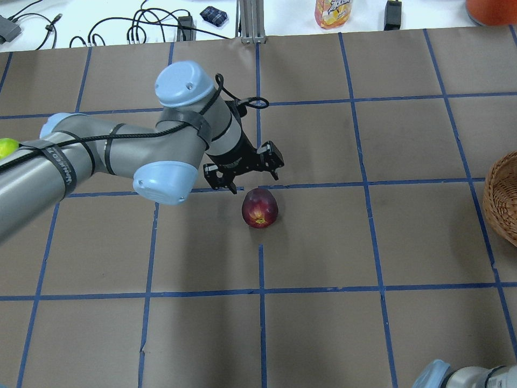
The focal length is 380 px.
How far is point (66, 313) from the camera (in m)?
0.788
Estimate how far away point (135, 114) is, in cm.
99.2
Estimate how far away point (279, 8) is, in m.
1.229
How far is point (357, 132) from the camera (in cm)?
93.4
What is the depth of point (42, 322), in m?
0.779
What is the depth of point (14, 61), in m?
1.096
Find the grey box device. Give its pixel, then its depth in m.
(8, 29), 1.228 m
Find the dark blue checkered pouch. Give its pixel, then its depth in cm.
(217, 17), 120.8 cm
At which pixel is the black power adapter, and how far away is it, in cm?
(190, 34), 117.1 cm
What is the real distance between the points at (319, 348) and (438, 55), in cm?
82.3
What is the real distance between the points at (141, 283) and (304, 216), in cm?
38.5
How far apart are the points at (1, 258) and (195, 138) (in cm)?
63.3
